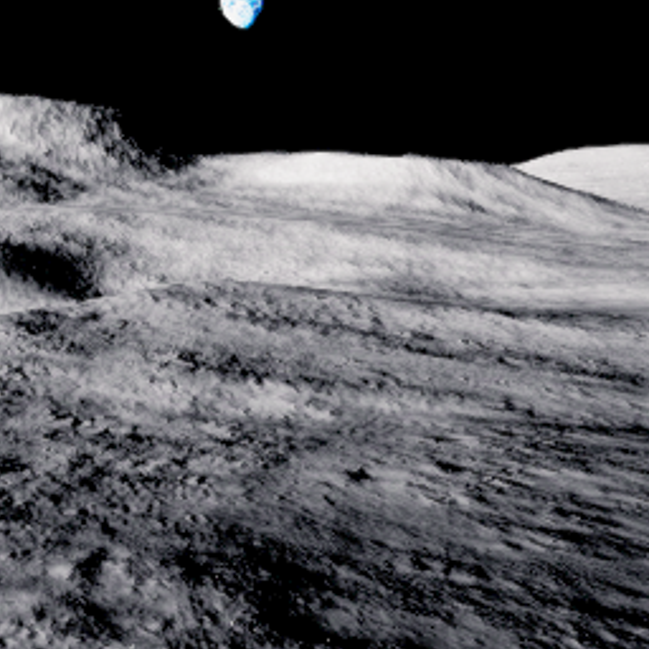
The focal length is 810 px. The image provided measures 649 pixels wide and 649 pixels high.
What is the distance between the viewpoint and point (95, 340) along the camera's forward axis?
1932 inches

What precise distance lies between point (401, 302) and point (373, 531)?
192 feet

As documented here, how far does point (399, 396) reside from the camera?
37.2m

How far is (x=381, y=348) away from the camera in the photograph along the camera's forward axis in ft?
170

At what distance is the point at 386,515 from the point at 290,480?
3.60 meters

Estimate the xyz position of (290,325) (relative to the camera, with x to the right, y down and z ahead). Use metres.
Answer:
(-2.67, 0.02, 58.20)

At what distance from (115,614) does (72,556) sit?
2.49m

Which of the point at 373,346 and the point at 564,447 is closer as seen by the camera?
the point at 564,447

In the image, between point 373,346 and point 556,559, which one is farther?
point 373,346

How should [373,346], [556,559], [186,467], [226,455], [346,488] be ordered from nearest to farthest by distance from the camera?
[556,559] < [346,488] < [186,467] < [226,455] < [373,346]

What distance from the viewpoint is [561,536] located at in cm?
1535

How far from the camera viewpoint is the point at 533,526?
52.6ft

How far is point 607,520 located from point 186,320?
144 ft

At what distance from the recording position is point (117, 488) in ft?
60.1

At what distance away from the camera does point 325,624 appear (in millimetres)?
10515

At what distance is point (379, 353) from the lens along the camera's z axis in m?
49.9

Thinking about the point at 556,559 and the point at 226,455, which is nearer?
the point at 556,559

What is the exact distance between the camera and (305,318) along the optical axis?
61699 mm

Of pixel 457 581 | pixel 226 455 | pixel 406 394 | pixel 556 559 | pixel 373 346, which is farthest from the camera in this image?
pixel 373 346

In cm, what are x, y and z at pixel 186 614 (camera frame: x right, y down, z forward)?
(-181, 366, 1063)

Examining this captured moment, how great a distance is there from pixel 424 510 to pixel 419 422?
1480 cm

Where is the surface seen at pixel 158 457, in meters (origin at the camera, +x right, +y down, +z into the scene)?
(-4.72, 3.68, 22.74)

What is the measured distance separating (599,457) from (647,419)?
36.3ft
